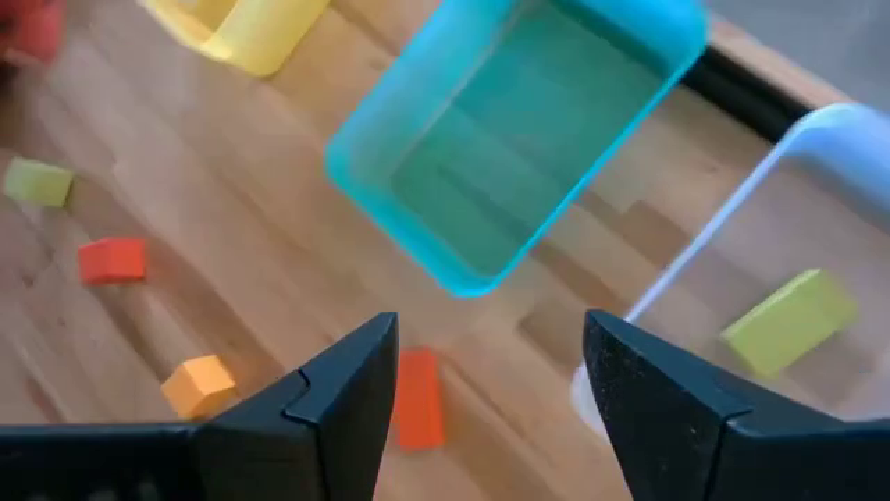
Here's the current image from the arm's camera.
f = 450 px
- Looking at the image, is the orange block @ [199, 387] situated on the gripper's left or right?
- My answer: left.
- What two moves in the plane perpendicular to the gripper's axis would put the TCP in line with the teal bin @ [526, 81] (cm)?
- To center the teal bin @ [526, 81] on the tool axis, the gripper moves 3.7 cm right and 5.7 cm up.
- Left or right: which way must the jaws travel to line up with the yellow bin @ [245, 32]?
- left
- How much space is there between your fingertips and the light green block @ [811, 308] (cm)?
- Roughly 22.3 cm.
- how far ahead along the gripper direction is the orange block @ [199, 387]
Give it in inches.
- Still 6.4 in.
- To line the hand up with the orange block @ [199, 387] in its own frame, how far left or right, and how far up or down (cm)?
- It's 18.8 cm left and 14.1 cm down in the gripper's frame.
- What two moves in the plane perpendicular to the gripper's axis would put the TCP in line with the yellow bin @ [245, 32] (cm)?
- In gripper coordinates, pointing the fingers straight at the yellow bin @ [245, 32] calls for a shift of 15.2 cm left and 8.8 cm up.
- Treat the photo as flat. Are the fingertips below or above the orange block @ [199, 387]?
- The fingertips appear above the orange block @ [199, 387] in the photo.
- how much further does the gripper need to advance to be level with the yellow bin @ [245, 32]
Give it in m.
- Close to 0.237 m.
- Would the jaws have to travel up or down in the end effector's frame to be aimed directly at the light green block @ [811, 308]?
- Move down.
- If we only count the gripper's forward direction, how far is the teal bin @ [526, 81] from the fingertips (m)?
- Approx. 0.228 m.
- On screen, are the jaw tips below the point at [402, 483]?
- No.
